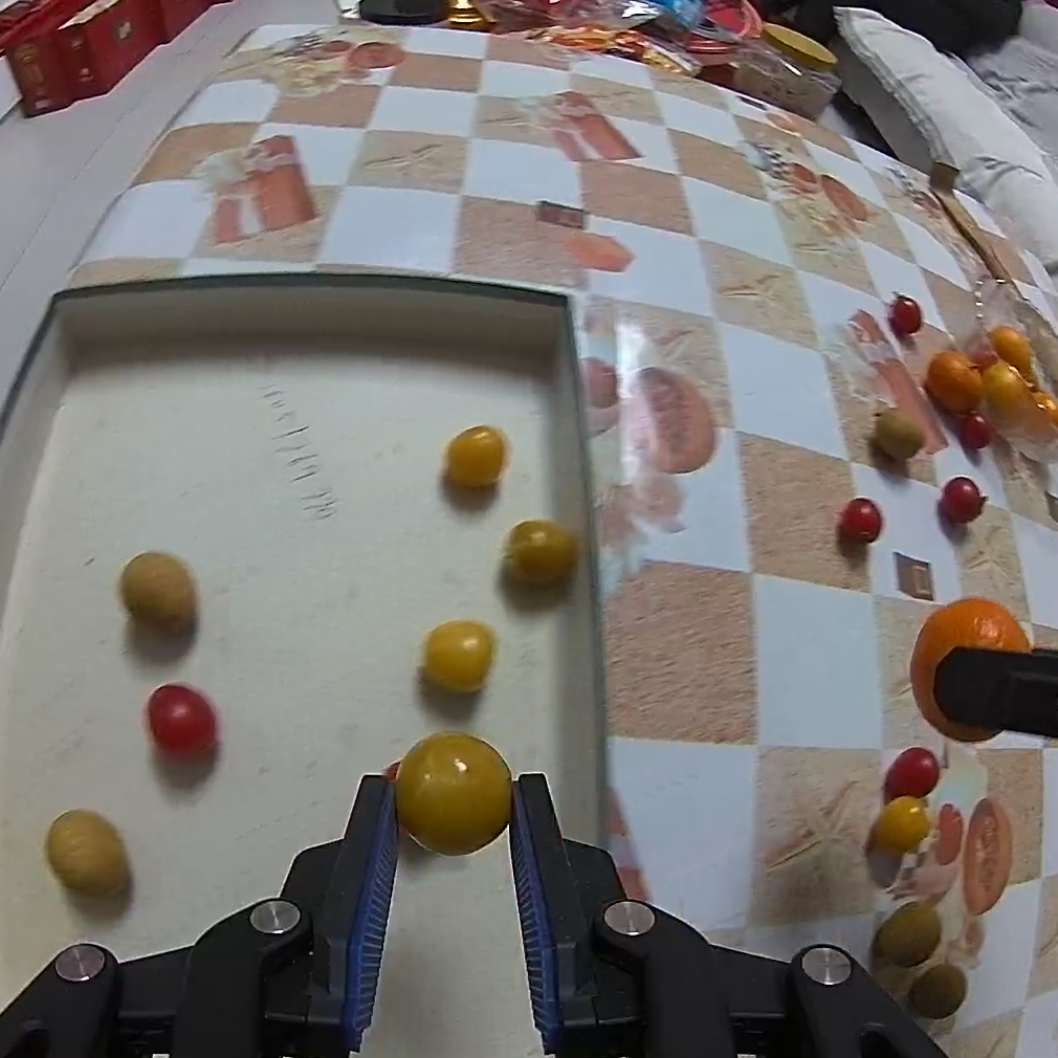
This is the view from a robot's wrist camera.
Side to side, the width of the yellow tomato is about 2 cm.
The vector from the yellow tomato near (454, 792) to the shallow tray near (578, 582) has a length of 11 cm.
